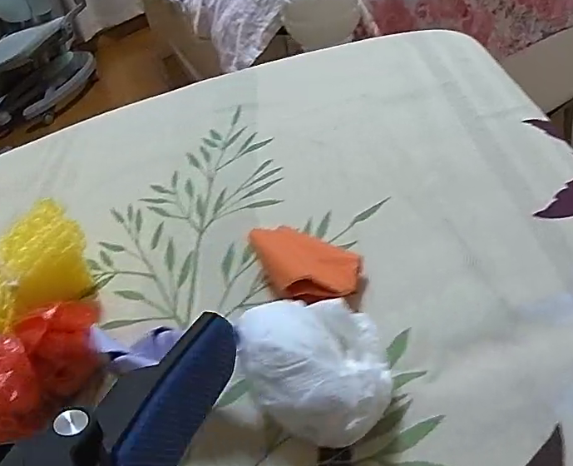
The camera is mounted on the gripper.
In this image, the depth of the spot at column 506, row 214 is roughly 21.9 cm.
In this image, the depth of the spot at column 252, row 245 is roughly 22.5 cm.
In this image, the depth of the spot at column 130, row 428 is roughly 8.2 cm.
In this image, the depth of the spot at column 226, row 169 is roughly 29.8 cm.
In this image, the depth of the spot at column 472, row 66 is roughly 32.2 cm.
